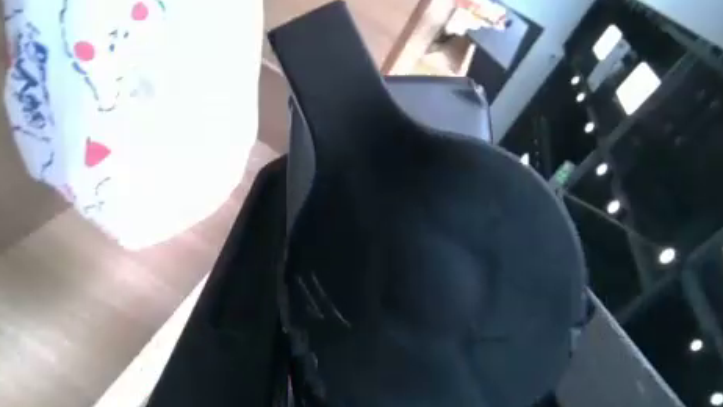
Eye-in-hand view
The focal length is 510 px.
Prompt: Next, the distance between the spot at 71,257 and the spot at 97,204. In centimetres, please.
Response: about 12.6 cm

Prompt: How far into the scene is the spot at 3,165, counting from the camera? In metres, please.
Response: about 0.488 m

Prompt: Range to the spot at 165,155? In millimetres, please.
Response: about 543 mm

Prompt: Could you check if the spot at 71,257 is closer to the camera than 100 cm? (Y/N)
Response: Y

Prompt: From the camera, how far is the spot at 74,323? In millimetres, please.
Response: about 502 mm

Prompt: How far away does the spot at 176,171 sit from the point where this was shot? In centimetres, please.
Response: about 55.2 cm

